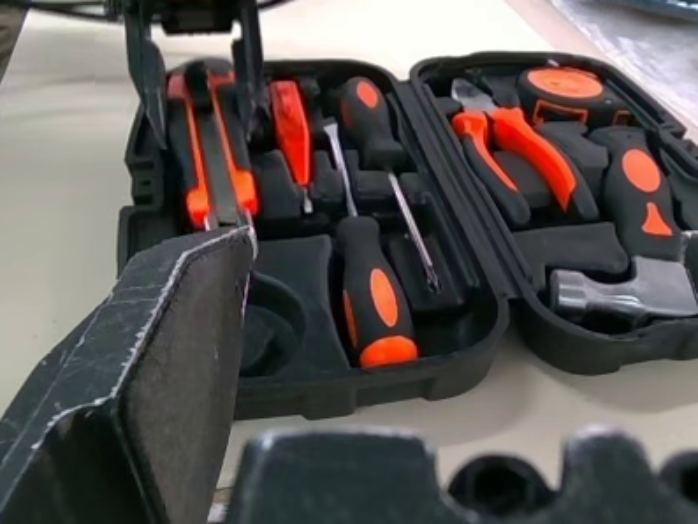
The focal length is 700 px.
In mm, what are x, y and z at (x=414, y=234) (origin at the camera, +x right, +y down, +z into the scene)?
(29, -12, 303)

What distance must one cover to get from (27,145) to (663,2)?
50.0cm

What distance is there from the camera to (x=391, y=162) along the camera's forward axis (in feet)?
1.135

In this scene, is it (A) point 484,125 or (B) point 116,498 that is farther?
(A) point 484,125

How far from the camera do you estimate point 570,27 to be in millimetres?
556

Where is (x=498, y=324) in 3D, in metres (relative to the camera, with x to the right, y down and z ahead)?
(0.054, 0.022, 0.248)

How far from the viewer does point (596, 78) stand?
0.422 meters

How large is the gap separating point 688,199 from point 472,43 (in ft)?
0.827

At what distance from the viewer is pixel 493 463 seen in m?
0.052

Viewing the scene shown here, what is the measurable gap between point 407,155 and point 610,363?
0.151 m

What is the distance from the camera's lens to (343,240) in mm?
295

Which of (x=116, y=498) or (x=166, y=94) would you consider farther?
(x=166, y=94)

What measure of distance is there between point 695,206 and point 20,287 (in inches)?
12.08

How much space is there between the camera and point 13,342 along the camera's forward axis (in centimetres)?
28.2

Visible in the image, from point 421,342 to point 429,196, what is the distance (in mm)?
83

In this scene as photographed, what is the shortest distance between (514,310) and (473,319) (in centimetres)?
1.6

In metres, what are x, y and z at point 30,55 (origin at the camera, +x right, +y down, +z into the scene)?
(-0.208, -0.137, 0.472)

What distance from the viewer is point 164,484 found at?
0.068 metres

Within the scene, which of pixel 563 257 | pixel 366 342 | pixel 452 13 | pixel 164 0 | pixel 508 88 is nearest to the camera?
pixel 366 342

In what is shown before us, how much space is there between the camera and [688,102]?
453mm

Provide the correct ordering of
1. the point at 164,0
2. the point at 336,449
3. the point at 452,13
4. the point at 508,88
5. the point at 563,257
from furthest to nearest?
the point at 452,13
the point at 508,88
the point at 164,0
the point at 563,257
the point at 336,449

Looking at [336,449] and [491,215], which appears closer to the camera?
[336,449]

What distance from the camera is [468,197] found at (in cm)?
31.6
